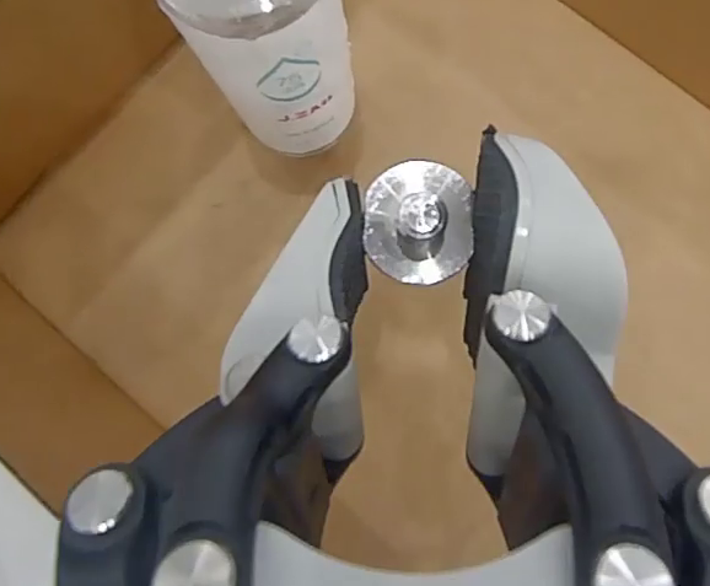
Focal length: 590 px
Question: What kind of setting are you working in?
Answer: Inside a cardboard box

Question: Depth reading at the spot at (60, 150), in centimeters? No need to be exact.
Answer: Roughly 20 cm

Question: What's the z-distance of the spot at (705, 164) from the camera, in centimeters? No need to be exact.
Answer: Roughly 19 cm

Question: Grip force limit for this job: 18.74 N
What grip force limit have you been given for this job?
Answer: 18.74 N

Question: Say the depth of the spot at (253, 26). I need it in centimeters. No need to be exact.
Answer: Roughly 11 cm

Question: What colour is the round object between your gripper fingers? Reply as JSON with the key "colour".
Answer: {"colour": "silver"}

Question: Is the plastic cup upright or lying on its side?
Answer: The plastic cup is upright.

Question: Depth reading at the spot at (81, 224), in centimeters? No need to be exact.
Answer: Roughly 21 cm

